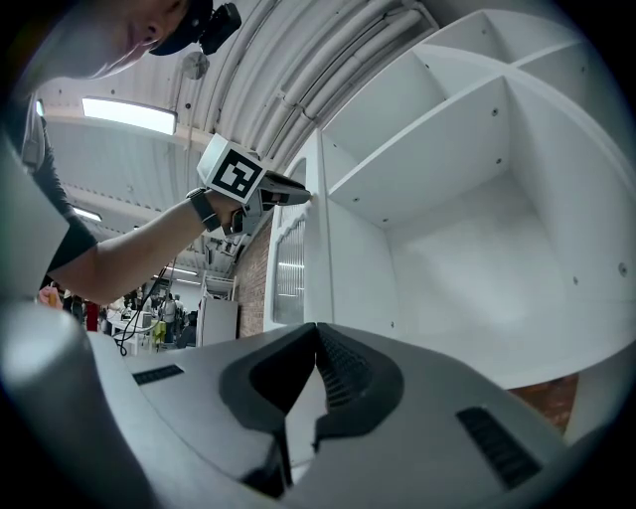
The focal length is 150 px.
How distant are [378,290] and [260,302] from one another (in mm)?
1367

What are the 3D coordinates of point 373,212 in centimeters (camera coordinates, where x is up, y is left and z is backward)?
(9.5, -13.5, -35.6)

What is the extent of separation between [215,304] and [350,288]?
235.6 centimetres

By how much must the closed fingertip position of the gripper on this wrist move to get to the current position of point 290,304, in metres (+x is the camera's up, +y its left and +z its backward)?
(-0.075, 0.060, -0.231)

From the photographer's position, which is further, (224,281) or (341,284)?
(224,281)

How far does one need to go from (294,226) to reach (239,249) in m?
3.19

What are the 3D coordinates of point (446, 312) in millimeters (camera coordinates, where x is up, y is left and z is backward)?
(-137, -281, -257)

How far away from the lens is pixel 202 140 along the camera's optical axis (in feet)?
3.35

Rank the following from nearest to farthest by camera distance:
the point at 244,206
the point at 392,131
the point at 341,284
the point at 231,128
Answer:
1. the point at 244,206
2. the point at 341,284
3. the point at 392,131
4. the point at 231,128

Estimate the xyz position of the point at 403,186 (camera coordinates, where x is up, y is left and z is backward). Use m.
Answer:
(0.133, -0.176, -0.272)

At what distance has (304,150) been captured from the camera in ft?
1.51

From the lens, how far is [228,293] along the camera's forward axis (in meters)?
3.22

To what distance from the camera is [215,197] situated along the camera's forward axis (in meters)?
0.21

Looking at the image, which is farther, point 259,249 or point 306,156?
point 259,249

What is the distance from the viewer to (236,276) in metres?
2.79

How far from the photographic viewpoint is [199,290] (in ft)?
14.31

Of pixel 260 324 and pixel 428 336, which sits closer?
pixel 428 336

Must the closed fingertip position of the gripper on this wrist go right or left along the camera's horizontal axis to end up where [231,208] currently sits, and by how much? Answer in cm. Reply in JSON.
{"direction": "left", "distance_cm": 14.3}

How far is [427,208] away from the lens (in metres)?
0.33

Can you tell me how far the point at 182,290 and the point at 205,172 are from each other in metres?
6.05

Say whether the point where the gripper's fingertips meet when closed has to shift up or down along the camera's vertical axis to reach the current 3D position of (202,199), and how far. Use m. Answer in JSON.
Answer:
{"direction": "up", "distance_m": 0.135}

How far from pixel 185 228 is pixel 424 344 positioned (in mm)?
538

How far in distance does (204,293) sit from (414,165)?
3.27 metres

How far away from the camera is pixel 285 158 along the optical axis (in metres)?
1.13

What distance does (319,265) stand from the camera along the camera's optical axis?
0.25 m

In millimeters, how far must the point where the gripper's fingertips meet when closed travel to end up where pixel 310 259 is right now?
171

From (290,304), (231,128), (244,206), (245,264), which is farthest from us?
(245,264)
